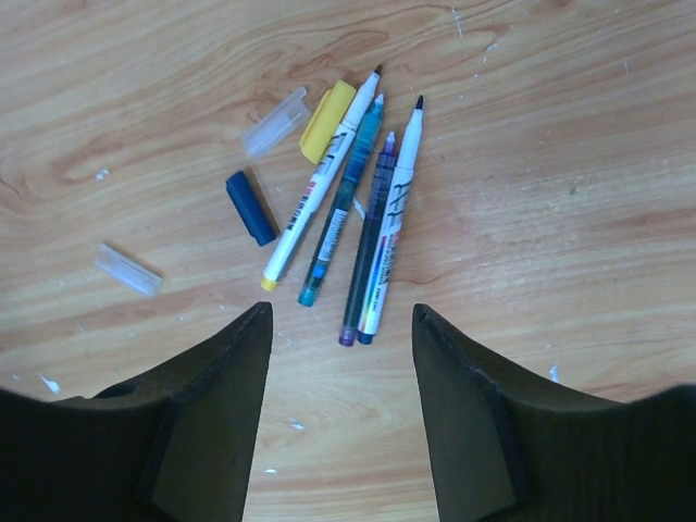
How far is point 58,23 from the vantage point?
23.1 centimetres

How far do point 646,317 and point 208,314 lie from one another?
0.247 m

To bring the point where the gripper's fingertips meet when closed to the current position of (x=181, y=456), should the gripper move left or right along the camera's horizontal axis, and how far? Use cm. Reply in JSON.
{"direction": "left", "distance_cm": 2.0}

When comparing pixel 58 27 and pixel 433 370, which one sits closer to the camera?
pixel 433 370

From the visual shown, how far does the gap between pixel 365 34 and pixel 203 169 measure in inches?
4.44

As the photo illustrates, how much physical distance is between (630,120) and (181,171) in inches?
9.22

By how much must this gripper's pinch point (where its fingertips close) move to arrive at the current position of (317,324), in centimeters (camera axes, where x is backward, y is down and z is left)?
(-10.3, 2.0, 1.0)

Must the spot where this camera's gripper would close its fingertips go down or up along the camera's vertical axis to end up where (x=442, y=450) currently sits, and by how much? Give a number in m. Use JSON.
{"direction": "down", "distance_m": 0.029}

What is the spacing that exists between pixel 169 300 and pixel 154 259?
0.027 metres

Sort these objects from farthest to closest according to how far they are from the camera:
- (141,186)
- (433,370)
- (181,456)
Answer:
(141,186), (433,370), (181,456)

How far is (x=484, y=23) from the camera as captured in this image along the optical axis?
0.653ft

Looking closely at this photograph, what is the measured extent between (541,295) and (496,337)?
34 millimetres

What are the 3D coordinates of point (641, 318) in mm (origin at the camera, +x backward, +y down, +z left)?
(-222, 32, -157)

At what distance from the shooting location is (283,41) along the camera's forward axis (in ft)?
0.705

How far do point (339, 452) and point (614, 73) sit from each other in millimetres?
260

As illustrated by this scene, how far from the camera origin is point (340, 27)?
0.209 metres

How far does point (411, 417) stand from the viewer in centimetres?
25.7

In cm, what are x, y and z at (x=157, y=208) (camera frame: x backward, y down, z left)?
(-24.9, -3.0, 11.1)

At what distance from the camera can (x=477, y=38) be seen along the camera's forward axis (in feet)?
0.660

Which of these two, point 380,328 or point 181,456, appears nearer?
point 181,456

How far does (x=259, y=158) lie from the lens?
0.759 feet

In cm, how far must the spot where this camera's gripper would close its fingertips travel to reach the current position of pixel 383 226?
8.6

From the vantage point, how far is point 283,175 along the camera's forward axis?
232 mm

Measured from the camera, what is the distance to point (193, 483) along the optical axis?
0.073m

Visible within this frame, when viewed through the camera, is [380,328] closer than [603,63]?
No

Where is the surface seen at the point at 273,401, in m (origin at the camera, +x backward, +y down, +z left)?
(-0.270, 0.092, 0.046)

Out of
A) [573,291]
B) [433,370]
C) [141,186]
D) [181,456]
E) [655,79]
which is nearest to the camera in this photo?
[181,456]
